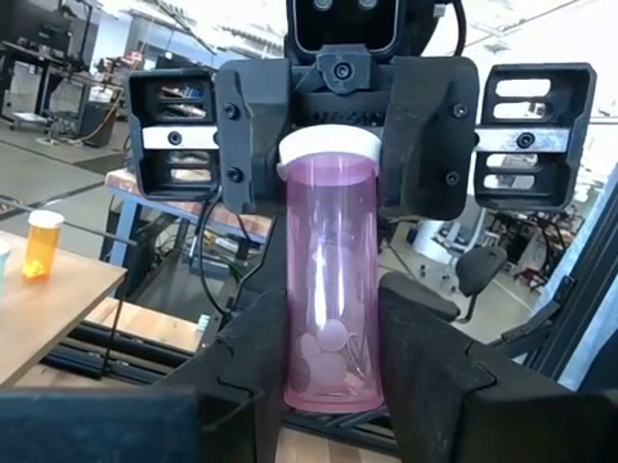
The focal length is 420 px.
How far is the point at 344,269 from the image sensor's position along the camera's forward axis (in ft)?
0.322

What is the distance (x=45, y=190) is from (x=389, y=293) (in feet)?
13.483

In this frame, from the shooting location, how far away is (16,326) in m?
0.311

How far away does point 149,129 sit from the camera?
0.164 m

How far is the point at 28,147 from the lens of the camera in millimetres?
4517

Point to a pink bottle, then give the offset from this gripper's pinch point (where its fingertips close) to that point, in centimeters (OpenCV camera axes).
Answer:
(331,272), offset (-0.2, -1.0, -1.2)

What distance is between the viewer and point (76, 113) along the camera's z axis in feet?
17.546

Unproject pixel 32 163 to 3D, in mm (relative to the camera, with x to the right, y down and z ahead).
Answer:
(-2710, -662, 4001)

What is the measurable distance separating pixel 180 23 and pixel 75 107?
1772 mm

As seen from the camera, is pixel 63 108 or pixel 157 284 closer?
pixel 157 284

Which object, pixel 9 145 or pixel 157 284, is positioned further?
pixel 9 145

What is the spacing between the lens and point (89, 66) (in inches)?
206.02

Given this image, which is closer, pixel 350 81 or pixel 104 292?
pixel 350 81

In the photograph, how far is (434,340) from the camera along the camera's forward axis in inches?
2.97

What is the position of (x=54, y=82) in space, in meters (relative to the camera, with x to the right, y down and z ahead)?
(-3.256, -1.903, 5.233)

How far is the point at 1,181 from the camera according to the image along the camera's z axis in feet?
11.031

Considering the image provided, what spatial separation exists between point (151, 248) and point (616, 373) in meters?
2.690

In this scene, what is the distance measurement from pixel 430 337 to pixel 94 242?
3.210 metres
